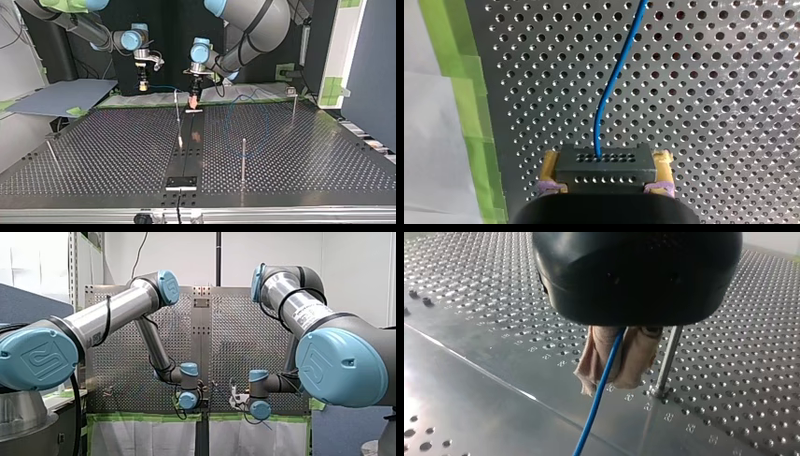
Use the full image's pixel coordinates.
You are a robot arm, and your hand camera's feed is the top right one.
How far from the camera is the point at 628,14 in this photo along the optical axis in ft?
0.90

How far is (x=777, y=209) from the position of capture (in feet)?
1.25

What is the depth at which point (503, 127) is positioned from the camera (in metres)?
0.35

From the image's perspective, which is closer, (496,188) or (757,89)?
(757,89)

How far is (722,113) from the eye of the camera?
0.32 meters

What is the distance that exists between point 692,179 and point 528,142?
0.711 feet

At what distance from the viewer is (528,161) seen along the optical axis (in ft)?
1.24

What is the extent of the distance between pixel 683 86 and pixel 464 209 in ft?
1.22

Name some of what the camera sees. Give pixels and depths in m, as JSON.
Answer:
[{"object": "connector", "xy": [605, 170], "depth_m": 0.111}, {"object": "table", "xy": [707, 94], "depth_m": 0.311}]

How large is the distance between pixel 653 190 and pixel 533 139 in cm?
26.9

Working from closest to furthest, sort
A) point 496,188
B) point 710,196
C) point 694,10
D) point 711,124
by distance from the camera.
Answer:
1. point 694,10
2. point 711,124
3. point 710,196
4. point 496,188

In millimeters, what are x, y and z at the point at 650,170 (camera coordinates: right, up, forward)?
(19, -20, 111)

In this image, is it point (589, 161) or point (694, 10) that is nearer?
point (589, 161)

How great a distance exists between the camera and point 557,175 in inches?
4.49

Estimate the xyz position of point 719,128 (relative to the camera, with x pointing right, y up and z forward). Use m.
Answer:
(0.134, -0.010, 0.327)

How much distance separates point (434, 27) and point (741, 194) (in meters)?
0.42

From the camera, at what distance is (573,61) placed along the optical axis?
30.3 centimetres

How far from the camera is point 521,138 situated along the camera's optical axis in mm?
359
